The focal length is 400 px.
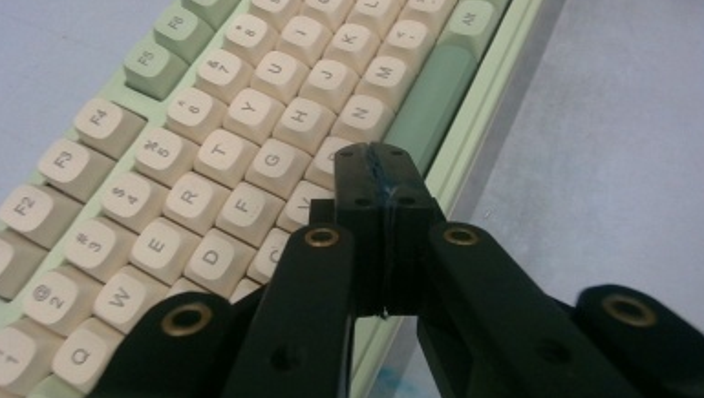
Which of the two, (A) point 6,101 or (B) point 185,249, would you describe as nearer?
(B) point 185,249

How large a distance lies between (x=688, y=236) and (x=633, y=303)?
0.339 ft

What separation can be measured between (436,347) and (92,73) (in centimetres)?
21.6

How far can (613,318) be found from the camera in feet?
0.20

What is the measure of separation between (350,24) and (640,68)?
12.2 centimetres

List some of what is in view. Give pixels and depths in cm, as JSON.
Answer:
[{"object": "green space bar", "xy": [430, 101], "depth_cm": 13.7}]

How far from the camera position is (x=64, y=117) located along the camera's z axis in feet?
0.63

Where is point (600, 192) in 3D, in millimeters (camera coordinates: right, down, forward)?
(92, -2, 147)

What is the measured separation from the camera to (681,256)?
0.14m

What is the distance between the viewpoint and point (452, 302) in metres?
0.07

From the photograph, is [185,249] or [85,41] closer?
[185,249]

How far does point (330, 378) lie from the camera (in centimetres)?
4.9

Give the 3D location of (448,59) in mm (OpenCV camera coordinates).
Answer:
(35, -50, 143)

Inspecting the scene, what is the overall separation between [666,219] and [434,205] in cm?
10.7

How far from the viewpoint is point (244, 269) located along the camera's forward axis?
0.12m

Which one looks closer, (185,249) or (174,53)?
(185,249)

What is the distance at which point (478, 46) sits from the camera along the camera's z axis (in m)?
0.15

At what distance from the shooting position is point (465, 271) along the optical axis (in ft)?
0.23
